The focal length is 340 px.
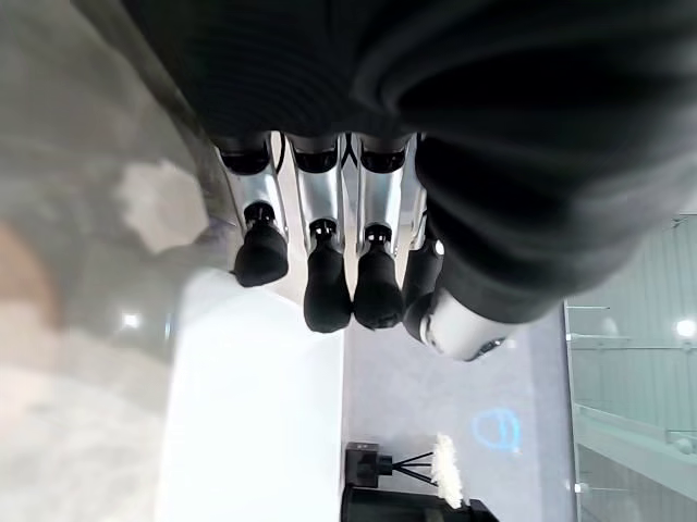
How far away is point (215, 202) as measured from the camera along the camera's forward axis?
142 mm

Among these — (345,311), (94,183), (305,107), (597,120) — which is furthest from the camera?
(345,311)

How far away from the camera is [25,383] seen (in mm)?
73

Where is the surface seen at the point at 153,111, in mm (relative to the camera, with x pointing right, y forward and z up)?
(-61, 105, 52)

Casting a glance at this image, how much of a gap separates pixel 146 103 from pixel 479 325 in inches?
4.52

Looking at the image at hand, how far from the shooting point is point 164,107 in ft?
0.361

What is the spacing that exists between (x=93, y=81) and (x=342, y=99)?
0.224 ft

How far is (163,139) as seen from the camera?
0.111m

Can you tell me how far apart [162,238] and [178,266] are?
1.3cm

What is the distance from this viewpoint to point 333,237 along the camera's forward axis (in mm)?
135

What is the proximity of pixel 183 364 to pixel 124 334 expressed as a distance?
0.107ft

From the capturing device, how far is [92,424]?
9.1cm

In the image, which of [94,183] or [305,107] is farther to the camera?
[94,183]

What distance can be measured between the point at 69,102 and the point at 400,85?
0.257 ft

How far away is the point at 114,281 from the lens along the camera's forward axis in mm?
96

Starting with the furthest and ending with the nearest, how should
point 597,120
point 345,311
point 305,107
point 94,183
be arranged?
point 345,311
point 94,183
point 305,107
point 597,120

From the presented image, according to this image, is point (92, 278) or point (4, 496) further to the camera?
point (92, 278)

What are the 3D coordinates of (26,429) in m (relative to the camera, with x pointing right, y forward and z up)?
(-0.071, 0.074, -0.033)

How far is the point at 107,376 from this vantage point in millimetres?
95

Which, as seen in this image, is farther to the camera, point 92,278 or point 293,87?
point 92,278

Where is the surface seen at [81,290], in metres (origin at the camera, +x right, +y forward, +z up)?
(-0.068, 0.086, -0.003)

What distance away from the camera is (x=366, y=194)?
129mm
